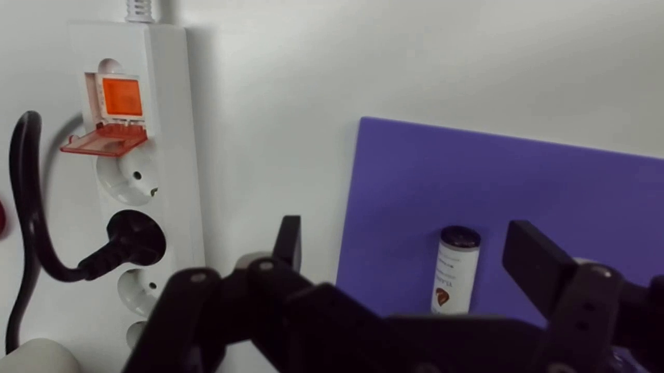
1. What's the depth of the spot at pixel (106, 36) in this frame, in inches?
~8.0 in
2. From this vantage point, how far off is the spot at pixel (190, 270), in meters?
~0.109 m
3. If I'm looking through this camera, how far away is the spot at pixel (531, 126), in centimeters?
~22.2 cm
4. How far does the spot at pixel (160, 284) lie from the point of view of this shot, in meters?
~0.272 m
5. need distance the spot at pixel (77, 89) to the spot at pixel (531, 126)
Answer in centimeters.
~29.0 cm
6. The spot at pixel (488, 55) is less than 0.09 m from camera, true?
No
